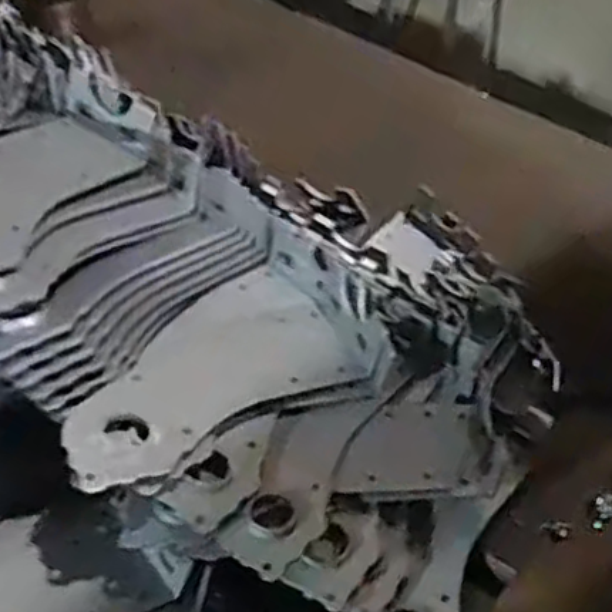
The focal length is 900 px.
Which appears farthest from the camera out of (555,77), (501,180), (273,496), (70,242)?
(555,77)

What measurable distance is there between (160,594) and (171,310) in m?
0.155

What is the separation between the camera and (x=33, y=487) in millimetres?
578

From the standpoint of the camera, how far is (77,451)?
0.427 m

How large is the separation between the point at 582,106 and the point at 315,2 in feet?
1.776

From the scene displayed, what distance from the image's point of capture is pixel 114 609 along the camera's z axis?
1.538ft

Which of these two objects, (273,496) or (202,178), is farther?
(202,178)

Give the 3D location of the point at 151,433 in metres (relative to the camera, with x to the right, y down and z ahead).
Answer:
(-0.074, 0.062, 0.443)

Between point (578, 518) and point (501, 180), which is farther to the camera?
point (501, 180)

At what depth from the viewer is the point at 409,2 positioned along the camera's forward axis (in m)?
1.457

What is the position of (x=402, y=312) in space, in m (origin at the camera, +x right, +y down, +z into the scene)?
(0.057, 0.004, 0.531)

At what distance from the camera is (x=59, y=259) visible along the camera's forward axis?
0.492 m

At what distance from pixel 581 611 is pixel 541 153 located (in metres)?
0.566

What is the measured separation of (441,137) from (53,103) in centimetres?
47.0

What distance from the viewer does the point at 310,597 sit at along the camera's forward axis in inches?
17.07

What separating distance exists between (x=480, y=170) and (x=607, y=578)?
55.9 centimetres

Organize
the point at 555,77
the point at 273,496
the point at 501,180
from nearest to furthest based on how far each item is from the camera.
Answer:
the point at 273,496 < the point at 501,180 < the point at 555,77

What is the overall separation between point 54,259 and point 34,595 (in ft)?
0.560

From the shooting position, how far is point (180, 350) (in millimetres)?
493

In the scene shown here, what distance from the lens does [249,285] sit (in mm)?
545

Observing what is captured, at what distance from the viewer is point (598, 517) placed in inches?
18.53

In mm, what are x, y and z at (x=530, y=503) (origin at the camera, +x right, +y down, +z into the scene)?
(127, 112, 496)

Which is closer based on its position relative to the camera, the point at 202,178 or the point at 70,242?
the point at 70,242
